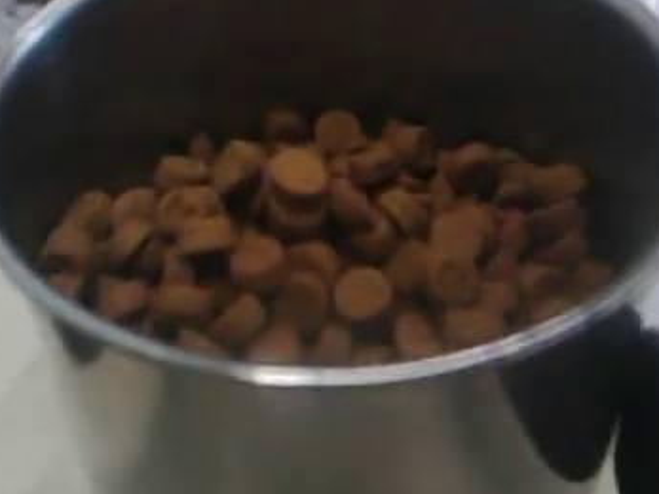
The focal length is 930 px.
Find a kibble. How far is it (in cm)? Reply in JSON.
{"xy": [314, 242], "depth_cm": 12.6}
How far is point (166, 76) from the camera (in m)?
0.15
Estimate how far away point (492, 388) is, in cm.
8.7
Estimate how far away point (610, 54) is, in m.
0.13
